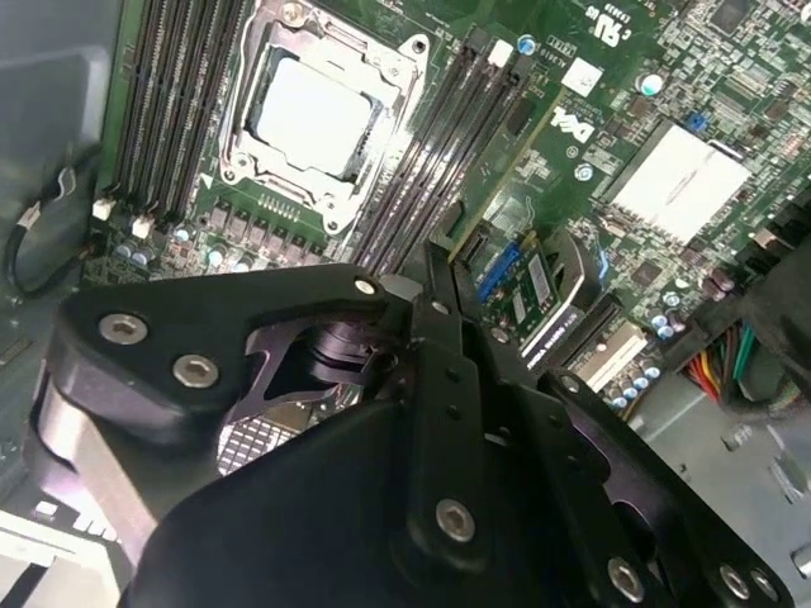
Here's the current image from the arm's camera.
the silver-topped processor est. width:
4.3 cm
